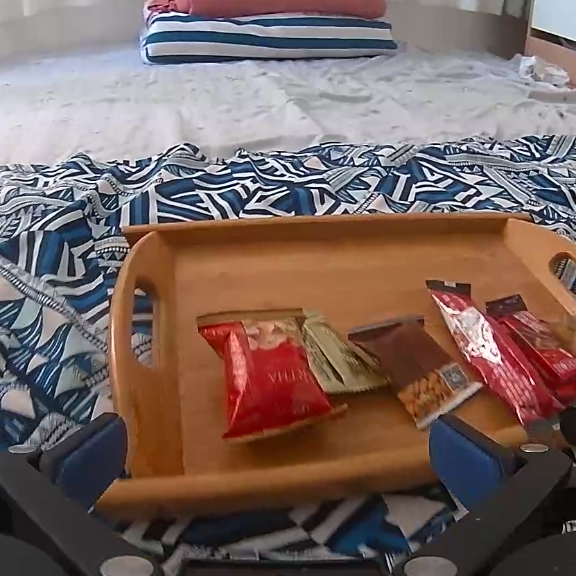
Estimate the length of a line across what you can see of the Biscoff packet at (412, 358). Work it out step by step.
True size ≈ 6.8 cm
Edges: (383, 321), (452, 409)
Size in pixels = sqrt((452 - 383)^2 + (409 - 321)^2) = 112 px
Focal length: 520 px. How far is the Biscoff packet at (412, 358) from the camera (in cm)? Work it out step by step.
Depth = focal length * true size / size in pixels = 520 * 6.8 / 112 = 31.6 cm
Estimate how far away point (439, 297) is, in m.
0.354
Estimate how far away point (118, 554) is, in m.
0.062
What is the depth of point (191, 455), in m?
0.256
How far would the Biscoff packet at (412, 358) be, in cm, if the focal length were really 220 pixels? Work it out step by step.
Depth = focal length * true size / size in pixels = 220 * 6.8 / 112 = 13.4 cm
